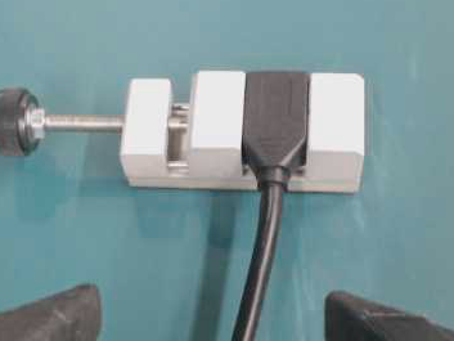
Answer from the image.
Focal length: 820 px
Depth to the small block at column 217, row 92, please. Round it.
~9 in.
